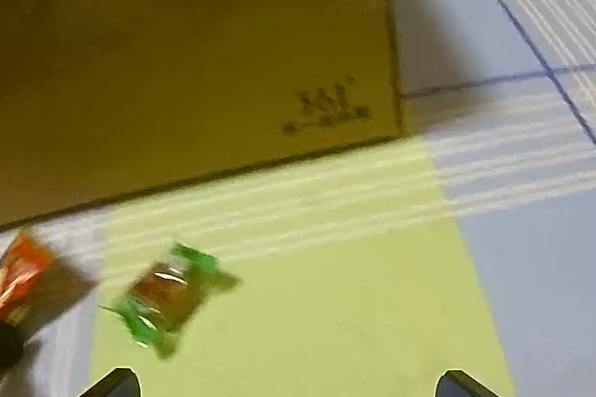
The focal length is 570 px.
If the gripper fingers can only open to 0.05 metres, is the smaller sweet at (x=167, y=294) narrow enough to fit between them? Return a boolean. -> true
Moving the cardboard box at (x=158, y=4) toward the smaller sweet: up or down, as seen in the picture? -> down
